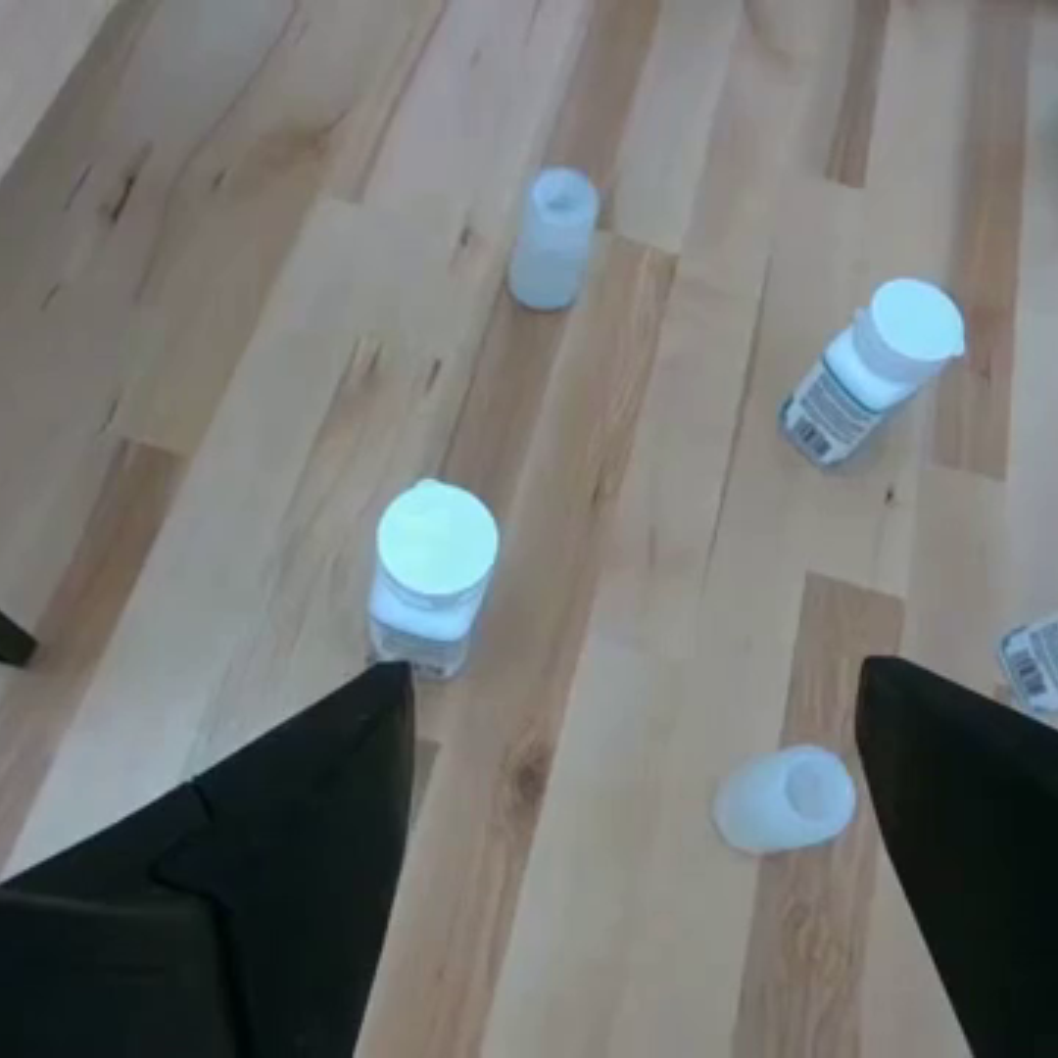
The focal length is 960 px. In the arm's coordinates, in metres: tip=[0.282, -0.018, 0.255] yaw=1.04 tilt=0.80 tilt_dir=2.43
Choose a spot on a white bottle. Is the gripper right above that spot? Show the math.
White bottle: pixel (883, 357)
Spot straight below the gripper: (453, 892)
Offset right in the picture ≈ 0.153 m
Offset up in the picture ≈ 0.192 m
Picture right, in the arm's axes = (cos(yaw), sin(yaw)) = (cos(1.04), sin(1.04)) = (0.506, 0.862)
Picture up, in the arm's axes = (-sin(yaw), cos(yaw)) = (-0.862, 0.506)
Move = offset right * picture right + offset up * picture up = 0.153 * (0.506, 0.862) + 0.192 * (-0.862, 0.506) = (-0.088, 0.229) m
Target = tip + move = (0.282, -0.018) + (-0.088, 0.229) = (0.194, 0.211) m
Distance to move = sqrt((-0.088)^2 + 0.229^2) = 0.245 m
Lined up (within 0.02 m)? 0.245 >= 0.02, so no
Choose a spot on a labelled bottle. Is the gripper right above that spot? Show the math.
Labelled bottle: pixel (439, 539)
Spot straight below the gripper: (453, 892)
Offset right in the picture ≈ -0.017 m
Offset up in the picture ≈ 0.099 m
Picture right, in the arm's axes = (cos(yaw), sin(yaw)) = (cos(1.04), sin(1.04)) = (0.506, 0.862)
Picture up, in the arm's axes = (-sin(yaw), cos(yaw)) = (-0.862, 0.506)
Move = offset right * picture right + offset up * picture up = -0.017 * (0.506, 0.862) + 0.099 * (-0.862, 0.506) = (-0.094, 0.035) m
Target = tip + move = (0.282, -0.018) + (-0.094, 0.035) = (0.188, 0.017) m
Distance to move = sqrt((-0.094)^2 + 0.035^2) = 0.100 m
Lined up (within 0.02 m)? 0.100 >= 0.02, so no
